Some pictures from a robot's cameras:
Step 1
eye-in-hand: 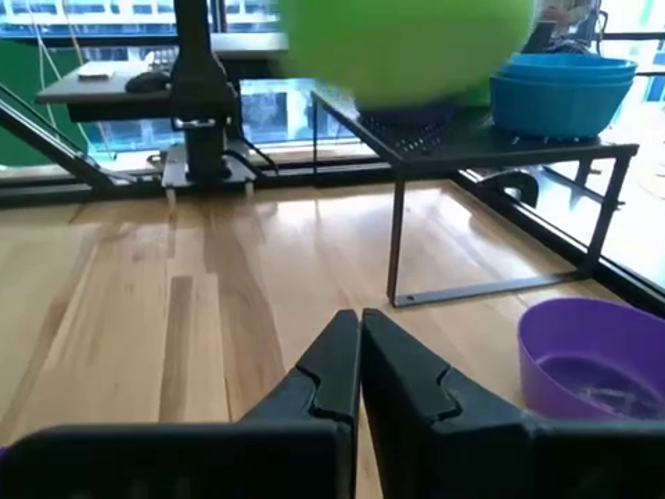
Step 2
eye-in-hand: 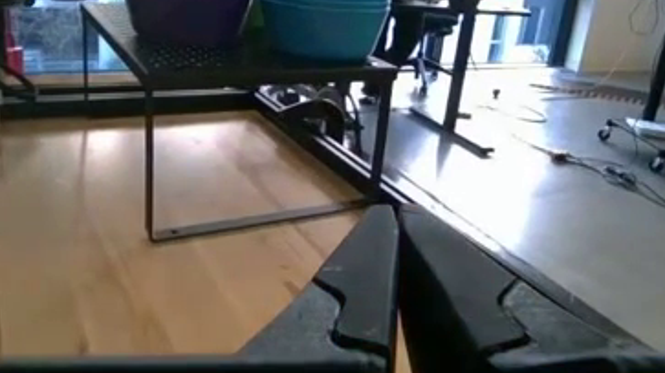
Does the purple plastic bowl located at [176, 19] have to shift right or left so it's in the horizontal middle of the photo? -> right
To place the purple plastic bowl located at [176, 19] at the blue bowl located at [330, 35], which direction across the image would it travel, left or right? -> right
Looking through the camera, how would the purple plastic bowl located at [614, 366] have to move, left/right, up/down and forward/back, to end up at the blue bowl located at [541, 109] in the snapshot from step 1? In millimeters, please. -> 32 millimetres left / 202 millimetres up / 45 millimetres forward
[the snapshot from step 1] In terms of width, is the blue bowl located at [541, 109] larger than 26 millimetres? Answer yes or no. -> yes
